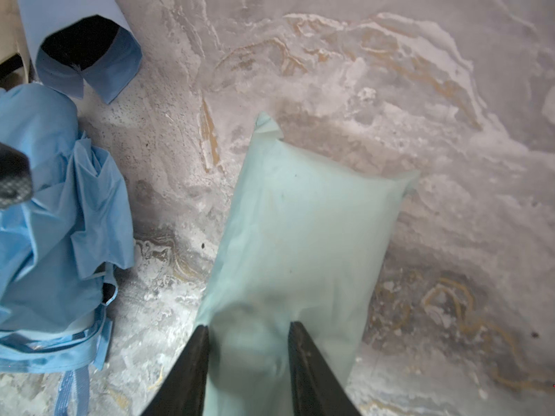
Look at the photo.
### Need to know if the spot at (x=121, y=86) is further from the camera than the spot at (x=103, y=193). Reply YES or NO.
YES

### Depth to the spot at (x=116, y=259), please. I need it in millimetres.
122

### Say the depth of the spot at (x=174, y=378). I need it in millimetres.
68

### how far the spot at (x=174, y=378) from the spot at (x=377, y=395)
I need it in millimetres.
104

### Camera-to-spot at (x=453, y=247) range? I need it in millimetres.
124

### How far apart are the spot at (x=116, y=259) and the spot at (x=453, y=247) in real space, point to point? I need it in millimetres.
176

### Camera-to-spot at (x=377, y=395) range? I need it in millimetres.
122

